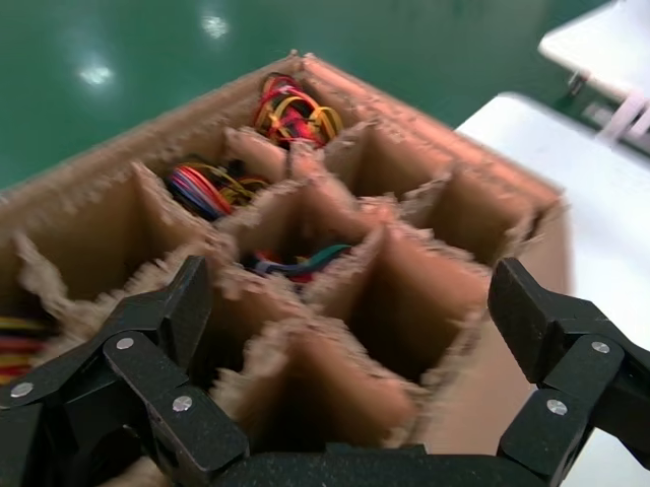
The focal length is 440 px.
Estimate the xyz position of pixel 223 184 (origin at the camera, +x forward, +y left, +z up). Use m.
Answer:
(0.324, 0.074, 0.043)

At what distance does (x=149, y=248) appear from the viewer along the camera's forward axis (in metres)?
0.360

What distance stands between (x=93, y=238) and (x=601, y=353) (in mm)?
308

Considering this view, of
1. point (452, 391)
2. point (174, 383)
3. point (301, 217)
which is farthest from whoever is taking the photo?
point (301, 217)

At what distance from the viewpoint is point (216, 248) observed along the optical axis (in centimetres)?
27.1

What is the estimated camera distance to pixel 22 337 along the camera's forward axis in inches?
9.61

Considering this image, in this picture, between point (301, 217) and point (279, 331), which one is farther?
point (301, 217)

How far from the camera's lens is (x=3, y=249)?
0.257m

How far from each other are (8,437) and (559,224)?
33.6cm

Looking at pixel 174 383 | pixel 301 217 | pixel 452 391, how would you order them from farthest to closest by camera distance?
pixel 301 217 → pixel 452 391 → pixel 174 383

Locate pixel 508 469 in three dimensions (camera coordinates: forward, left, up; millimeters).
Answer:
(66, -28, -34)

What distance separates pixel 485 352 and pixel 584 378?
0.565ft

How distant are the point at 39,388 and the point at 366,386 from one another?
0.582 feet

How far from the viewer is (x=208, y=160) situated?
1.163 feet

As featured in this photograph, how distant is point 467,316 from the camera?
29.3 centimetres

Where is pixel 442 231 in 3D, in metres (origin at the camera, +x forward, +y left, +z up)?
(0.388, -0.103, 0.010)

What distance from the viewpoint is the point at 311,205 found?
1.088 feet

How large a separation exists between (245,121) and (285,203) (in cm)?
9.8

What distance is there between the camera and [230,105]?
14.15 inches

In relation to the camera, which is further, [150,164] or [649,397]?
[150,164]

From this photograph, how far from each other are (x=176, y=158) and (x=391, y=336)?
0.217 m

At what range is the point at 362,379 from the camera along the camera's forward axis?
0.239 m

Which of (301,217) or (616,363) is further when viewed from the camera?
(301,217)
